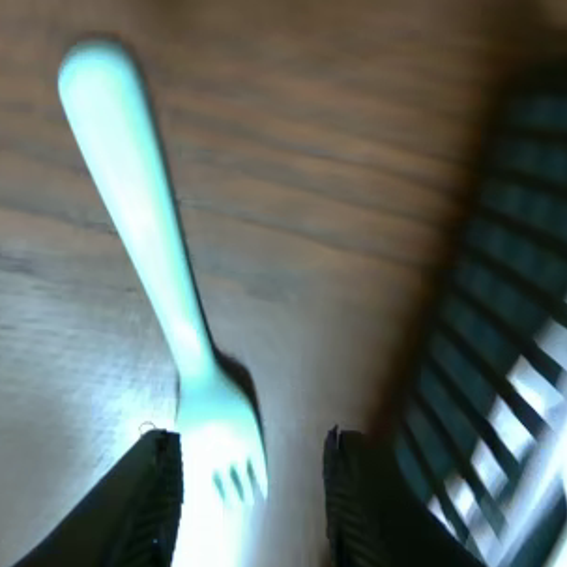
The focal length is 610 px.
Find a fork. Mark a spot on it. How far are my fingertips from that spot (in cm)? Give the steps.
Where the fingertips would meet: pixel (238, 462), depth ≈ 9.5 cm
Fork: pixel (101, 90), depth ≈ 17.4 cm
Forward = object depth - fingertip depth = 17.4 - 9.5 = 7.9 cm
Right of the fingertips ≈ -4.0 cm
Down from the fingertips ≈ -7.9 cm
Total distance = sqrt(forward^2 + right^2 + down^2) = sqrt(7.9^2 + (-4.0)^2 + (-7.9)^2) = 11.9 cm
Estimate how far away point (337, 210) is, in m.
0.194
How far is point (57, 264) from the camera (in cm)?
18.8
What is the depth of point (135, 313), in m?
0.195
